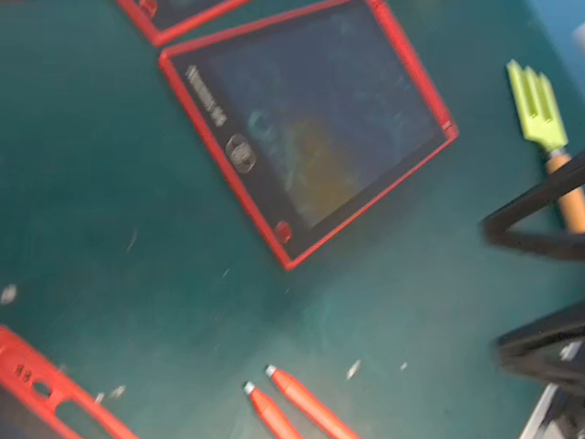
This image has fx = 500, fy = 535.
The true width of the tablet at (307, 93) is 141 millimeters.
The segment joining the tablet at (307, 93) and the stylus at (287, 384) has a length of 179 millimeters.
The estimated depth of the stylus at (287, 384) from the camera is 280 millimeters.
